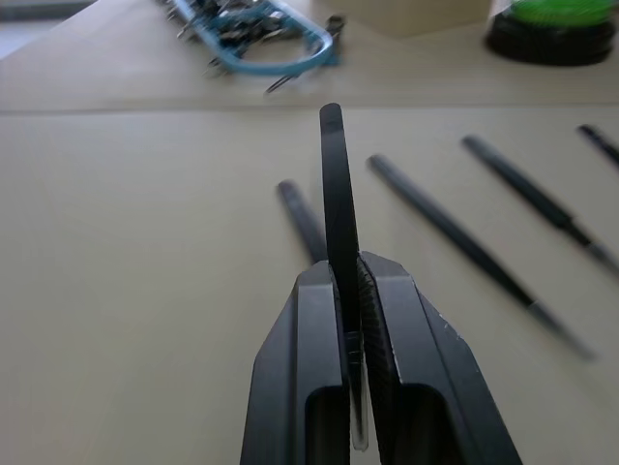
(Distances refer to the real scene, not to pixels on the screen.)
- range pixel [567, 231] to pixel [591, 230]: 1.0 cm
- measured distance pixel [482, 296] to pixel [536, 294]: 1.9 cm
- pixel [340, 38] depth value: 33.2 cm
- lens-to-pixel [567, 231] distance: 15.5 cm
